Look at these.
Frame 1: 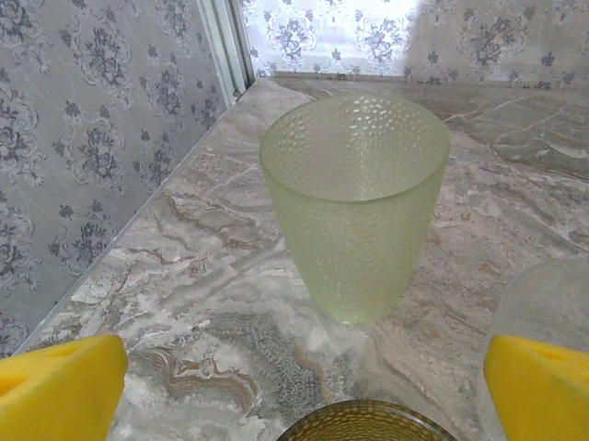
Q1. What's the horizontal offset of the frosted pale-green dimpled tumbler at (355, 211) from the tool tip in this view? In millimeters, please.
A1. That's 18 mm to the right.

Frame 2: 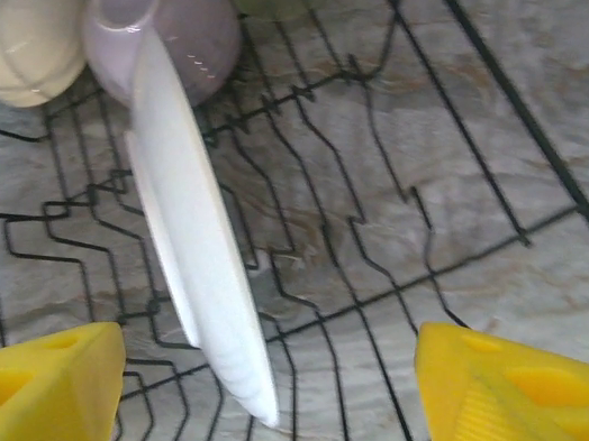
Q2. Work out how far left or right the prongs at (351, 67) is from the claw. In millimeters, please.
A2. 62 mm to the right.

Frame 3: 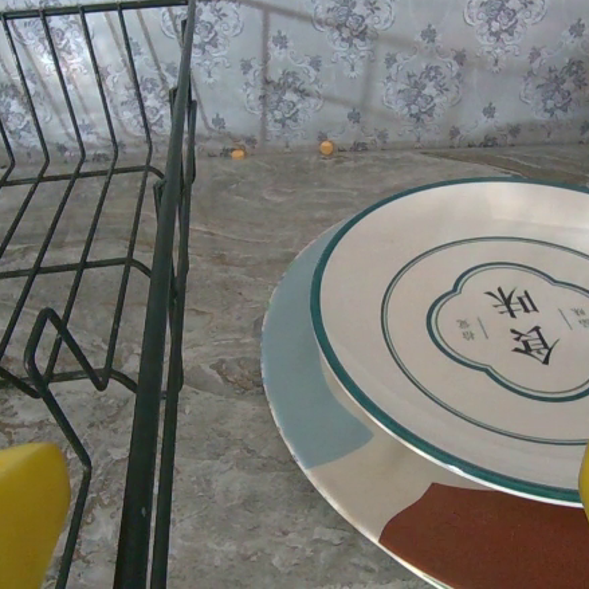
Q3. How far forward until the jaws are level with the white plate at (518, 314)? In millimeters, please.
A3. About 145 mm, forward only.

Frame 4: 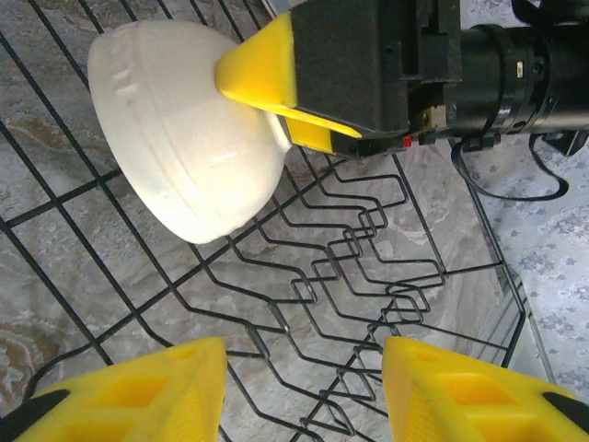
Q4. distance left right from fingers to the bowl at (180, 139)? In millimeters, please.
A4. Something like 49 mm to the left.

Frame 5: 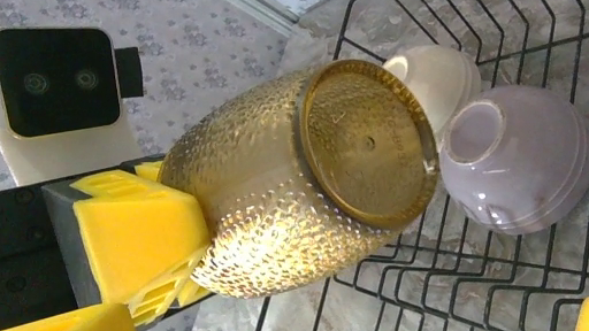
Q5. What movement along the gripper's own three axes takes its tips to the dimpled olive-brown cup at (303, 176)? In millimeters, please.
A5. 12 mm to the left, 22 mm up and 24 mm forward to reach the dimpled olive-brown cup at (303, 176).

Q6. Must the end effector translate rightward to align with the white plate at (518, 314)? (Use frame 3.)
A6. Yes.

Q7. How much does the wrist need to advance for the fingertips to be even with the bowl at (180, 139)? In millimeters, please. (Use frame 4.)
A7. The bowl at (180, 139) is 73 mm ahead.

